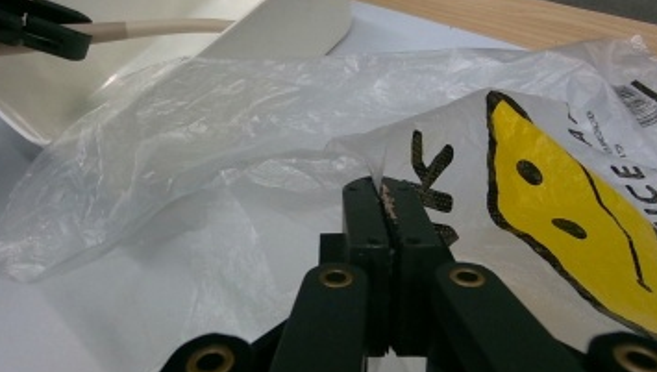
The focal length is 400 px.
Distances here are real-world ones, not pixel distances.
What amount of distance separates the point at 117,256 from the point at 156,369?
0.089m

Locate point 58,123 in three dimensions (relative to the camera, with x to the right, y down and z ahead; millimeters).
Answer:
(-250, -59, 374)

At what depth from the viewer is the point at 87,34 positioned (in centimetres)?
30.3

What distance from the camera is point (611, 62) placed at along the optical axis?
27.4 centimetres

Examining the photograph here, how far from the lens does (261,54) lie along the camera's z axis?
0.286m

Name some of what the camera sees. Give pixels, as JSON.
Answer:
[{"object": "plastic bag", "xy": [221, 110]}]

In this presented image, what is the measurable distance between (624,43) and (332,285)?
1.081ft

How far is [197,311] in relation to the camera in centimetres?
25.1

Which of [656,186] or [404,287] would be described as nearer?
[404,287]

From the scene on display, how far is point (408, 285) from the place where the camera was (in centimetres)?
7.5

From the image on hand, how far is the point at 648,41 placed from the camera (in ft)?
1.058

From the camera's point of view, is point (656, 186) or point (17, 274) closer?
point (656, 186)

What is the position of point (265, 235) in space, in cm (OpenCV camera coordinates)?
(-4.1, 3.3, 26.9)

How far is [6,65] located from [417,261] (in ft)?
1.292

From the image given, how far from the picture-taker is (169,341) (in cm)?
24.5

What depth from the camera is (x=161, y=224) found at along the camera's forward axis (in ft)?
0.957

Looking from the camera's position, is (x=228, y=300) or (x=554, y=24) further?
(x=554, y=24)

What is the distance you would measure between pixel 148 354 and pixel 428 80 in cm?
24.9
